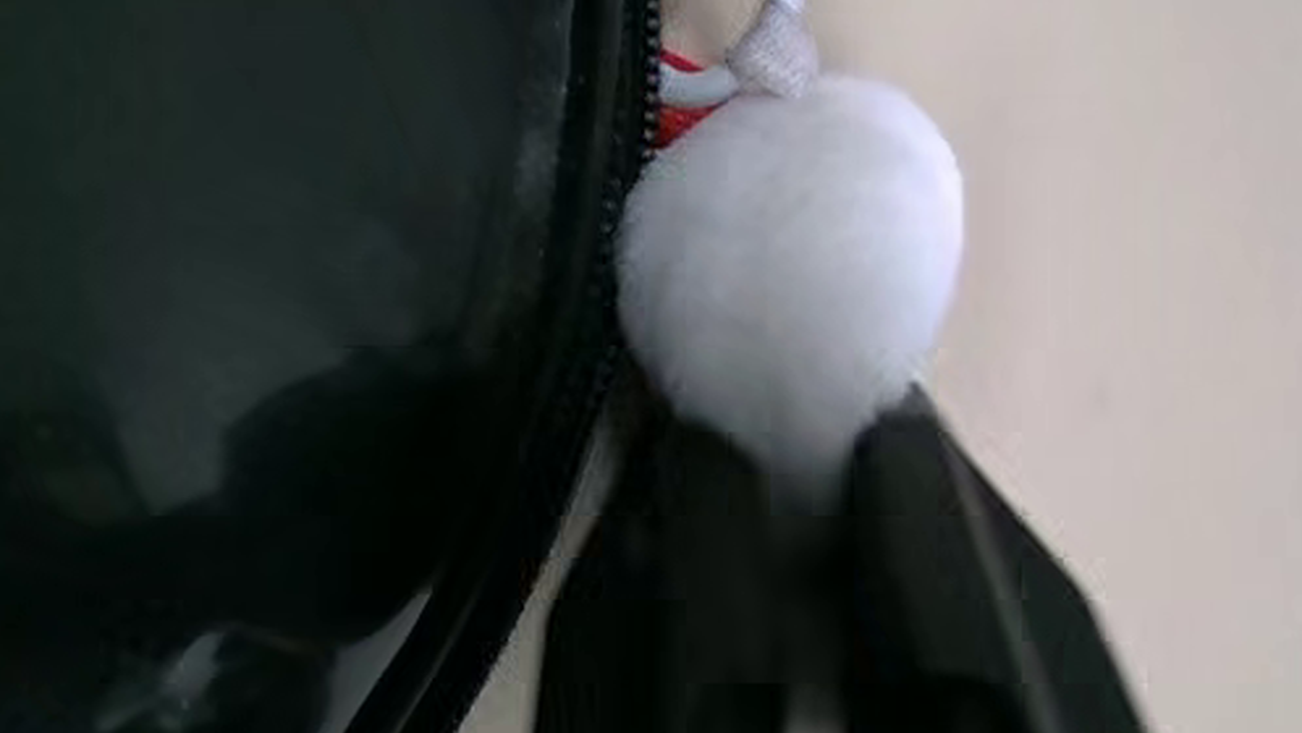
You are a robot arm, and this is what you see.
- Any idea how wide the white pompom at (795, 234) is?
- 0.026 m.
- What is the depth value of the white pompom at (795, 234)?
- 0.073 m.
